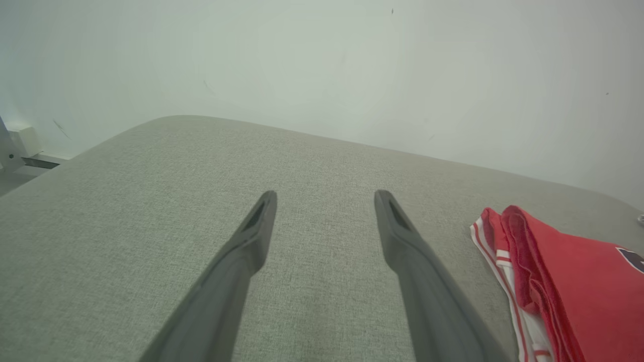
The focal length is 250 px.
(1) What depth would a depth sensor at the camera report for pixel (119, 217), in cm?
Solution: The distance between the camera and pixel (119, 217) comes out to 22.6 cm.
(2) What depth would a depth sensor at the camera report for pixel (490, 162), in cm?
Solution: The distance between the camera and pixel (490, 162) comes out to 66.9 cm.
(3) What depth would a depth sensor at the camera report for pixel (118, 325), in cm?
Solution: The distance between the camera and pixel (118, 325) comes out to 15.6 cm.
